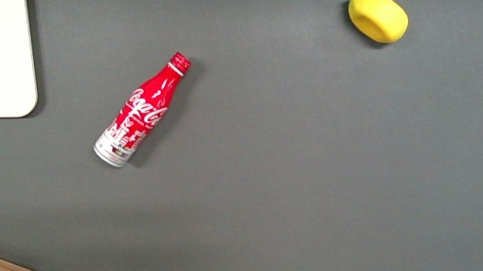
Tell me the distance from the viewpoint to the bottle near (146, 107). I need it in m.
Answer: Looks like 0.508 m.
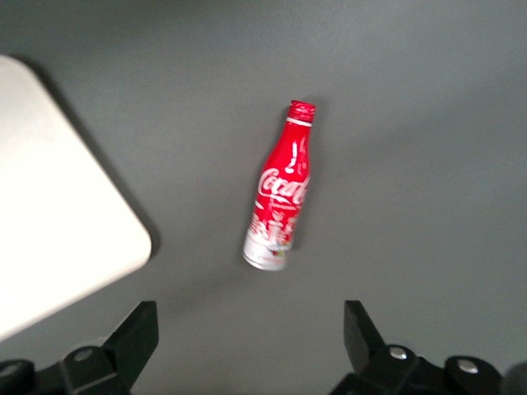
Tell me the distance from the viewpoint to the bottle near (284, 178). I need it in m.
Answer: Looks like 0.326 m.
